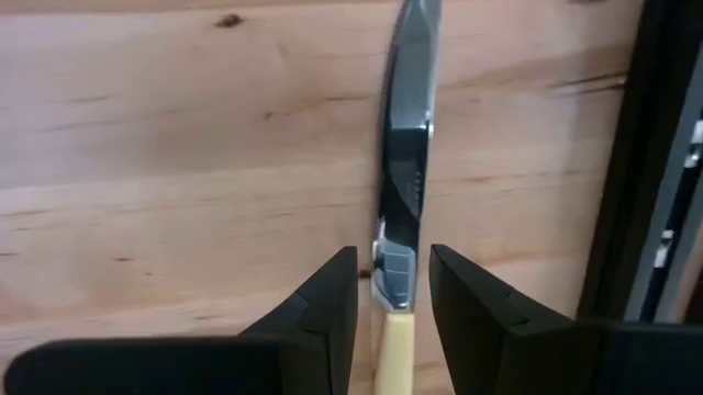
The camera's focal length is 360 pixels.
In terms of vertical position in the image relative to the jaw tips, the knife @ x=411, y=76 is further up.
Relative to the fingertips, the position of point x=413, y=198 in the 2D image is higher.
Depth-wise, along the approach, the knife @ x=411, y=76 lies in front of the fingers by 11 mm.
